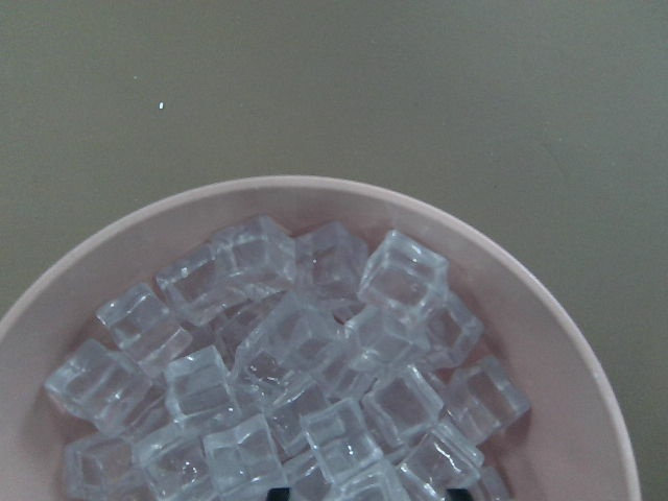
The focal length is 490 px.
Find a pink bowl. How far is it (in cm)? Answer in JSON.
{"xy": [567, 451], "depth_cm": 16.4}
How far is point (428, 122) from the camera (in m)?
0.246
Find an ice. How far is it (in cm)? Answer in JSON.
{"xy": [404, 279], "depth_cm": 16.8}
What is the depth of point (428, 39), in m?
0.250
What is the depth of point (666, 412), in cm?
23.8
